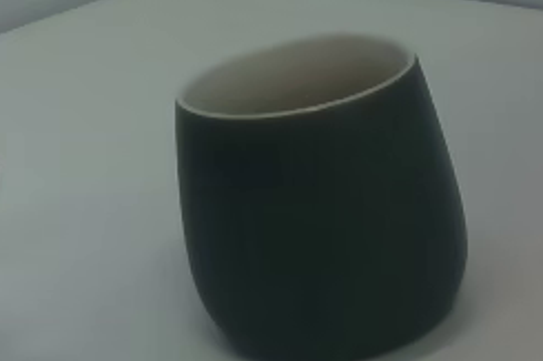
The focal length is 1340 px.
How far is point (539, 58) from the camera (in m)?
0.675
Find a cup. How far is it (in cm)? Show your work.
Location: (320, 196)
Opposite edges: (186, 229), (453, 175)
Apparent size = sqrt((453 - 186)^2 + (229 - 175)^2) = 272 px
Real size: about 9.2 cm
Distance from the camera = focal length * real size / apparent size = 1340 * 9.2 / 272 = 45.3 cm
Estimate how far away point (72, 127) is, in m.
0.730
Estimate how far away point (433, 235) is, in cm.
44.0
